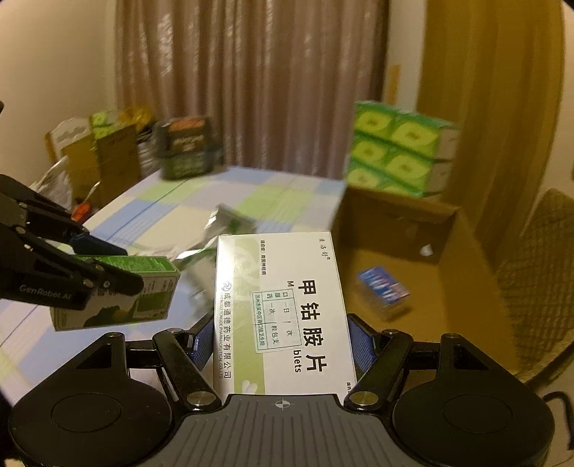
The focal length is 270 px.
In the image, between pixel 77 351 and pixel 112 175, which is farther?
pixel 112 175

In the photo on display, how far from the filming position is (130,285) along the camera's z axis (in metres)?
0.189

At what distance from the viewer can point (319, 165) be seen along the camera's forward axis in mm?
1661

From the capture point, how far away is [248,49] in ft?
4.459

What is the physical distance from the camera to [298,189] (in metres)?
0.750

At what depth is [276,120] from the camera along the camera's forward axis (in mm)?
1577

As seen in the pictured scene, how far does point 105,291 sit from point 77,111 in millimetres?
2043

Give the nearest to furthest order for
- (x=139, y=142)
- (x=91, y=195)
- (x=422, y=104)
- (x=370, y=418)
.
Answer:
(x=370, y=418) → (x=422, y=104) → (x=91, y=195) → (x=139, y=142)

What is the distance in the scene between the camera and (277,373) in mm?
109

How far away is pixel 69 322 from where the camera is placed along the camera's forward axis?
0.473ft

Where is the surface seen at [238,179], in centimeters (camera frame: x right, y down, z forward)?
(-14.0, -15.5, 78.9)

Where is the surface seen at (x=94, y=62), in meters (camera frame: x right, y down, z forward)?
(-1.378, -1.279, 1.383)

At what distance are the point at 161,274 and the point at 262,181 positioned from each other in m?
0.590

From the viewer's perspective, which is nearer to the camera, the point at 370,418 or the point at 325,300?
the point at 370,418

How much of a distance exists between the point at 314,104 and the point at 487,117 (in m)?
1.049

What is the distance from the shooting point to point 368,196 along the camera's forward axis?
467mm

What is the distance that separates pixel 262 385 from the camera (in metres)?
0.105

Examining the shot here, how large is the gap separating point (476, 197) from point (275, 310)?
0.866 m

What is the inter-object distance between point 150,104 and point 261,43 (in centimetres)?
87.3

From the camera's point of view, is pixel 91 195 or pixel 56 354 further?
pixel 91 195

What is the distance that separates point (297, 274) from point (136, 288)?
0.139 meters

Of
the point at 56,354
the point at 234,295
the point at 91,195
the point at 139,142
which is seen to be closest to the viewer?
the point at 234,295

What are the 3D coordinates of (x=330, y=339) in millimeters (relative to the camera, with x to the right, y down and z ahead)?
(20, 48, 120)
